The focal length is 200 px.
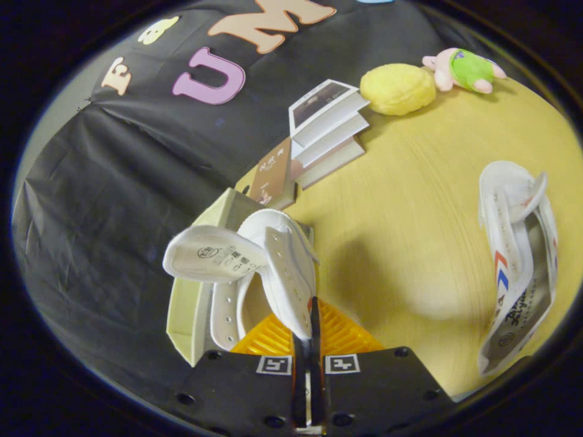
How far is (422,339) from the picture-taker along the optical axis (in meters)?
0.133

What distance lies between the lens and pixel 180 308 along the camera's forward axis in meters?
0.296

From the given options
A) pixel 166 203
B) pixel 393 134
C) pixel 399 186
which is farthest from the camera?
pixel 166 203

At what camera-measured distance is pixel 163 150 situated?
837mm

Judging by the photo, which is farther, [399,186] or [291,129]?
[291,129]

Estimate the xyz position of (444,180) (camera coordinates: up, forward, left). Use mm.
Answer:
(62, 205, -203)

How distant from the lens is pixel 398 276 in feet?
0.653

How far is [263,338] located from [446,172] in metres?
0.297

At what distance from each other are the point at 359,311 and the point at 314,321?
139mm

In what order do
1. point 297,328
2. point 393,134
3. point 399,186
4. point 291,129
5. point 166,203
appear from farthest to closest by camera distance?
point 166,203 → point 291,129 → point 393,134 → point 399,186 → point 297,328

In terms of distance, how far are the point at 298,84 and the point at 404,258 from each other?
76.1 centimetres

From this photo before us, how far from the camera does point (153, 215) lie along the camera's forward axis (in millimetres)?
779

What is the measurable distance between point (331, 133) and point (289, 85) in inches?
19.26

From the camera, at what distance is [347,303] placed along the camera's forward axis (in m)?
0.228

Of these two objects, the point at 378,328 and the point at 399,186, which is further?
the point at 399,186

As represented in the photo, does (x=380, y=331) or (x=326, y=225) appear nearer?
(x=380, y=331)

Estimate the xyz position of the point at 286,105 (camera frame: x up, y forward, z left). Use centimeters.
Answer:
(52.5, 68.4, 3.1)

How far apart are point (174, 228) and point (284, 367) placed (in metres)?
0.954

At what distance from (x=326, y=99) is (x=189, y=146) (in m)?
0.805

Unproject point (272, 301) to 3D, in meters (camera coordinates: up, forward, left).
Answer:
(-0.055, 0.107, 0.012)

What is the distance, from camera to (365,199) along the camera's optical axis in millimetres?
301

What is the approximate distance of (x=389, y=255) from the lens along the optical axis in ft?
0.730

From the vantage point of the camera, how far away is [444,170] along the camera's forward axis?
0.210 m
